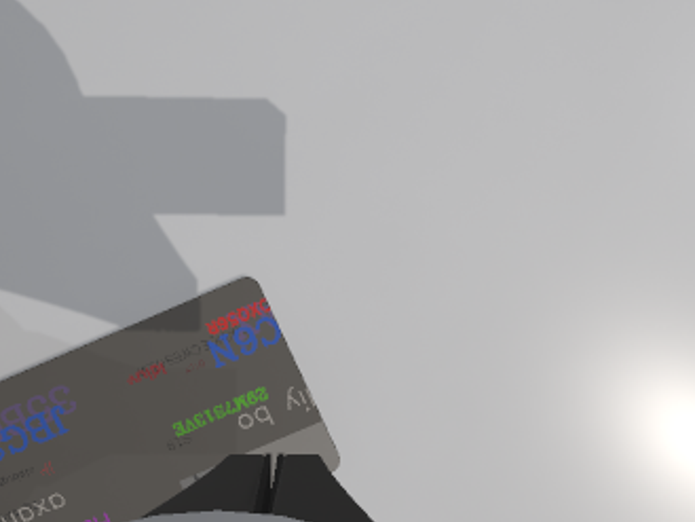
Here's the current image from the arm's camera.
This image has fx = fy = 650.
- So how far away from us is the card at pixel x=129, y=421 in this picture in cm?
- 16 cm
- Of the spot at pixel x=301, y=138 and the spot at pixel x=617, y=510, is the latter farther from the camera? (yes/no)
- yes
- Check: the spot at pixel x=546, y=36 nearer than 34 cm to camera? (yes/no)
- yes
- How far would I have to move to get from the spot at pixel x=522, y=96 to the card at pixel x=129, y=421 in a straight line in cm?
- 12 cm
